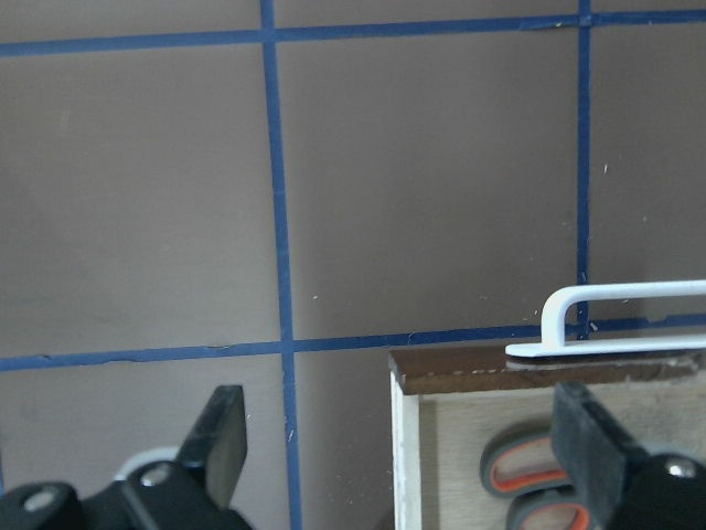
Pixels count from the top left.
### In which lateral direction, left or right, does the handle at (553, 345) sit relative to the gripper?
Right

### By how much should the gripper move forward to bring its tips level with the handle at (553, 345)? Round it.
11 cm

